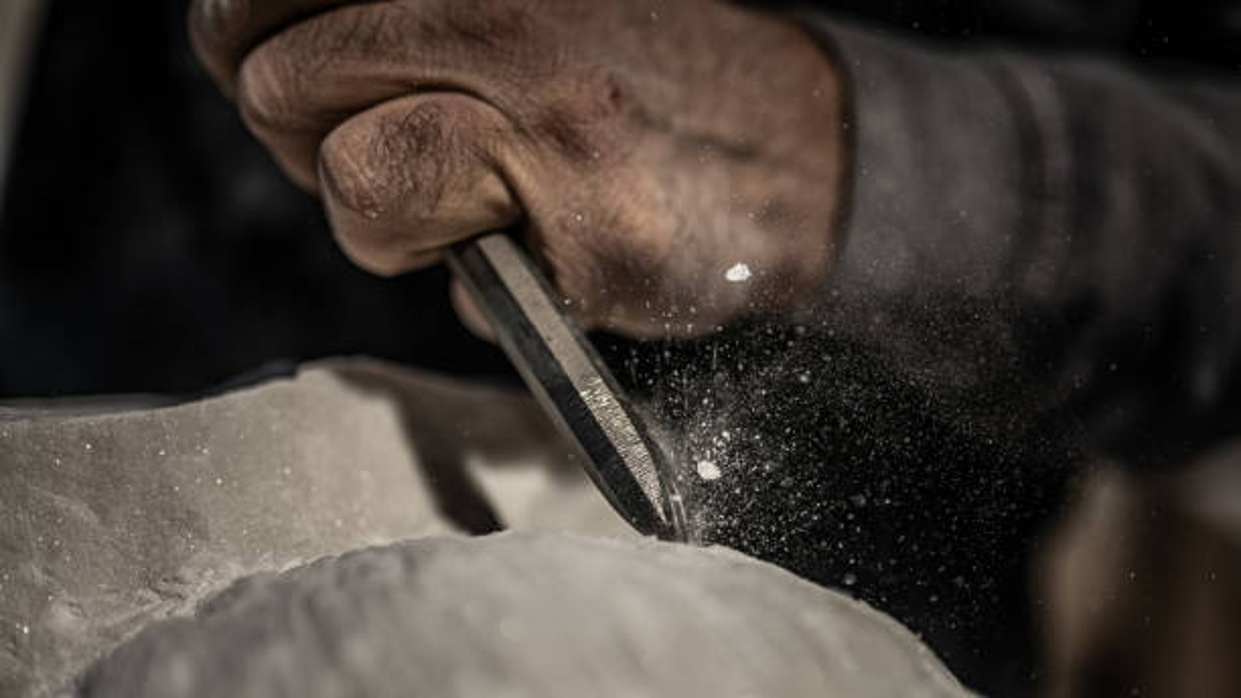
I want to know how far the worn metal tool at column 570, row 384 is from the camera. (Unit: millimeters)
Maybe 383 millimeters.
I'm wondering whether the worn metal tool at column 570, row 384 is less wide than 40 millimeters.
Yes
